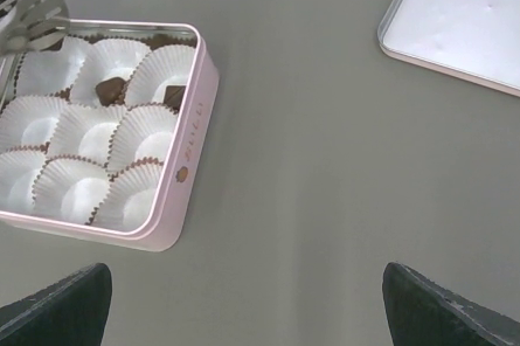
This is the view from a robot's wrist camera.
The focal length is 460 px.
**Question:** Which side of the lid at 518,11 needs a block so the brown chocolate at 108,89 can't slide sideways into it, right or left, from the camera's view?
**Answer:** left

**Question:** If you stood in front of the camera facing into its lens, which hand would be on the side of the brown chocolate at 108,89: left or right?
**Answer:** right

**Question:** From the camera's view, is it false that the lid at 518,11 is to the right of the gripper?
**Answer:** no

